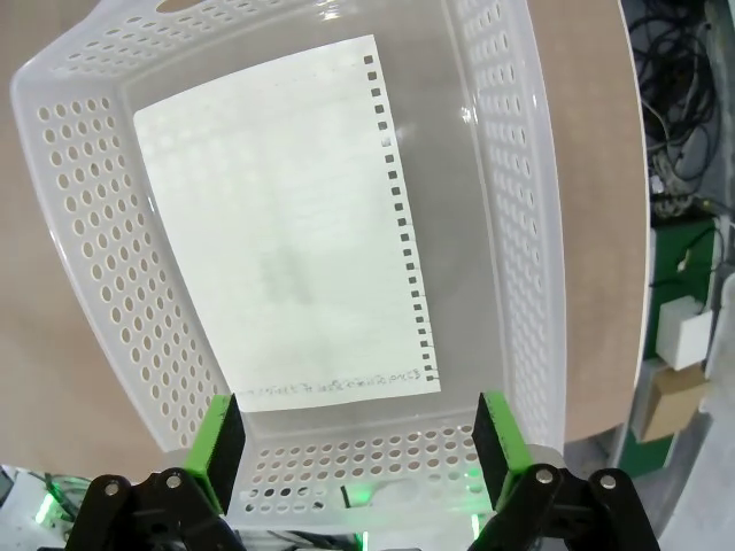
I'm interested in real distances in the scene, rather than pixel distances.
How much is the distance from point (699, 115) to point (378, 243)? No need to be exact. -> 124 cm or so.
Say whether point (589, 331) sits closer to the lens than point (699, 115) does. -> yes
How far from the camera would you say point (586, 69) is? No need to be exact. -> It's about 18 cm away.
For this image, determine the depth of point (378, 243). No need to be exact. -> The depth is 22 cm.
